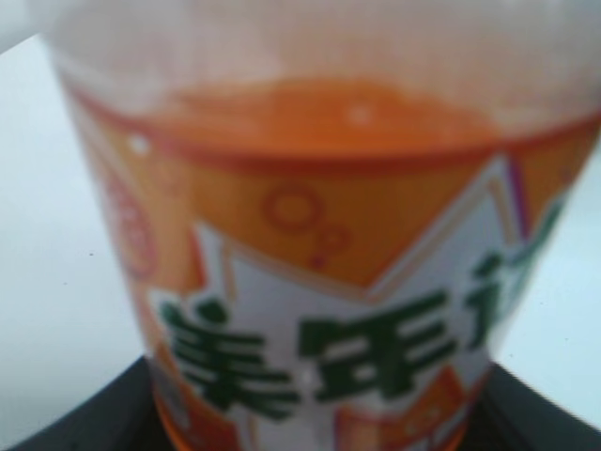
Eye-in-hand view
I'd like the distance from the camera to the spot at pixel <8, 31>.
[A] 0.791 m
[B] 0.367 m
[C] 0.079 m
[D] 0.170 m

B

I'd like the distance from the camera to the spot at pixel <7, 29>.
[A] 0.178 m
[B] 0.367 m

B

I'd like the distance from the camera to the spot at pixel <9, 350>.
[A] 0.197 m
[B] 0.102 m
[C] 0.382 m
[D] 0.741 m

A

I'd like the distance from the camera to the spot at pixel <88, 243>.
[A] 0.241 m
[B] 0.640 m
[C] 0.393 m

A

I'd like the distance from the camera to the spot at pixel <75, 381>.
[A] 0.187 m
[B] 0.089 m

A

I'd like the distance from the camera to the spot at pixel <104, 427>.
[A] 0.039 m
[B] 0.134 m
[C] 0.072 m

C

